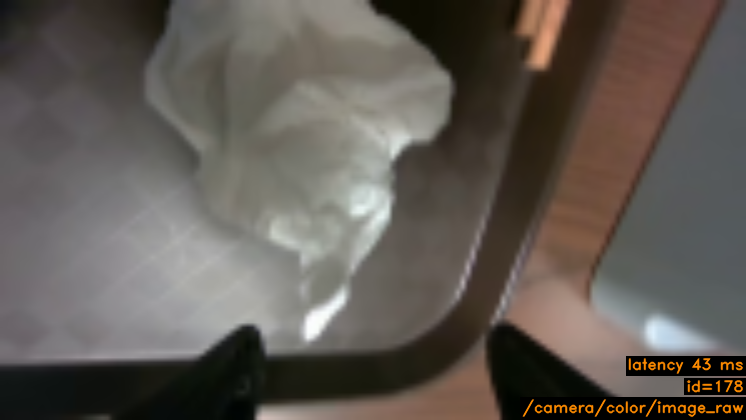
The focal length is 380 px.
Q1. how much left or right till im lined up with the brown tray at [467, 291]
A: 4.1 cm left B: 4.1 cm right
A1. B

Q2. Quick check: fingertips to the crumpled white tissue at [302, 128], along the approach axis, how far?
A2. 2.2 cm.

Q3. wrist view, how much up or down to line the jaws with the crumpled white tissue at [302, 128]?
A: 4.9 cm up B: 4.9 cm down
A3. A

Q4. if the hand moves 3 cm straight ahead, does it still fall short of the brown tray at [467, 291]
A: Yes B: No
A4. A

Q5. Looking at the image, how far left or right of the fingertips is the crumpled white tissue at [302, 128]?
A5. 1.7 cm left.

